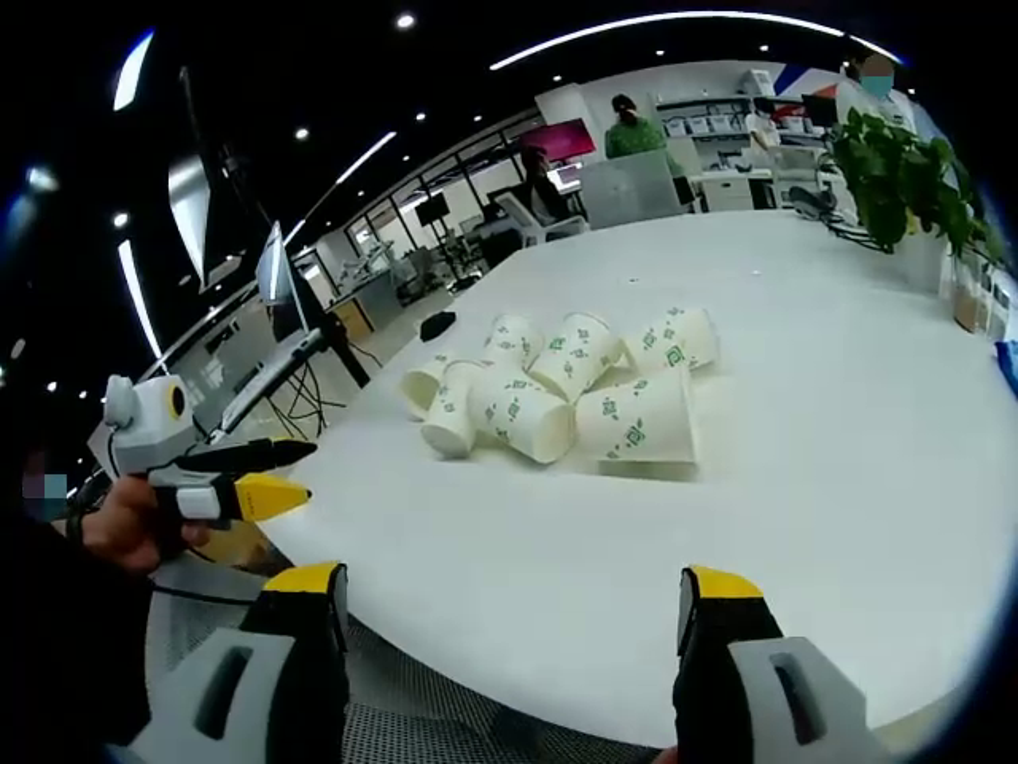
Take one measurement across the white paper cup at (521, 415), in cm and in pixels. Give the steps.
Actual size ≈ 5.5 cm
Opposite edges: (506, 442), (539, 386)
Size in pixels = √((539 - 506)² + (442 - 386)²) = 65 px
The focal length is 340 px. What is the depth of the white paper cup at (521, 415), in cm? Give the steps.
Depth = focal length × actual size / size in pixels = 340 × 5.5 / 65 = 28.8 cm
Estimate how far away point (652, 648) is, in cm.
13.8
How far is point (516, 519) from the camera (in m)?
0.25
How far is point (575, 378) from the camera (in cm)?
30.9
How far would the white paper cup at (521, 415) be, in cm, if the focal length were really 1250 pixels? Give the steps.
Depth = focal length × actual size / size in pixels = 1250 × 5.5 / 65 = 105.8 cm
